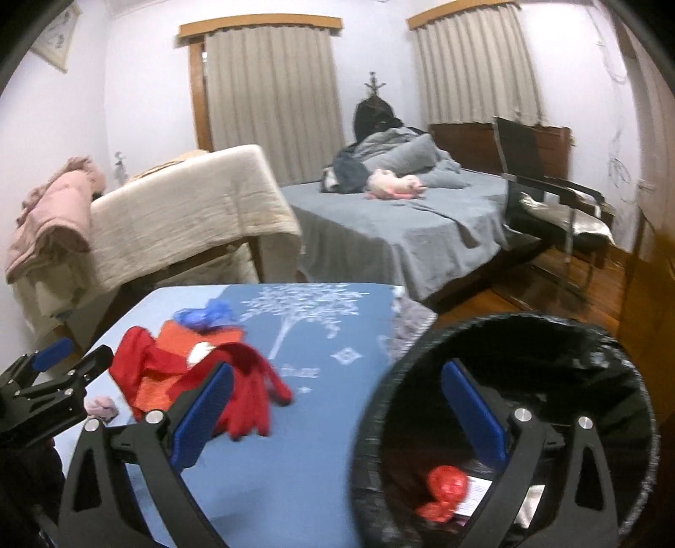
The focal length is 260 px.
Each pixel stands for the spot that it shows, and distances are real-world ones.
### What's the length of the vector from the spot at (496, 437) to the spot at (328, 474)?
around 0.172 m

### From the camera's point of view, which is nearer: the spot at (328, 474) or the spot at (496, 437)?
the spot at (496, 437)

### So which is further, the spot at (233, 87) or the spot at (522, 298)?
the spot at (233, 87)

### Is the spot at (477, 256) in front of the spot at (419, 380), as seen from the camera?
nope

